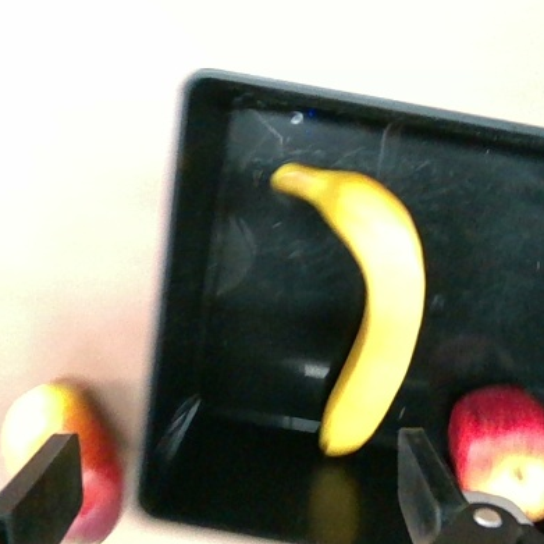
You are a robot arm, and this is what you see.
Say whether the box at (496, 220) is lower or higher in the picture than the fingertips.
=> higher
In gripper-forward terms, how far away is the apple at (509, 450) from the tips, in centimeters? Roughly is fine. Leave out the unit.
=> 15
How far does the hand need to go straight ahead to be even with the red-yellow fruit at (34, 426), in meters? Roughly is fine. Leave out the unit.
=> 0.18
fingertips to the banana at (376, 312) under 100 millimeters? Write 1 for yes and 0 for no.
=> 0
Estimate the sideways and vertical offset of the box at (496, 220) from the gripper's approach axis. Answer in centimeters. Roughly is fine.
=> right 15, up 6
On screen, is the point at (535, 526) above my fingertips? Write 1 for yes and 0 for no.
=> 0
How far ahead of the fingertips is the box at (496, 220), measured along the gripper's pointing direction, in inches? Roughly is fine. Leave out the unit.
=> 7
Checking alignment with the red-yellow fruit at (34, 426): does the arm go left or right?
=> left
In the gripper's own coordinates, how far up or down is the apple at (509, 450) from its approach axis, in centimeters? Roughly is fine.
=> down 8
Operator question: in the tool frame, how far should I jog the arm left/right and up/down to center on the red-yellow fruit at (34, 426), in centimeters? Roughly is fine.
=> left 15, down 8
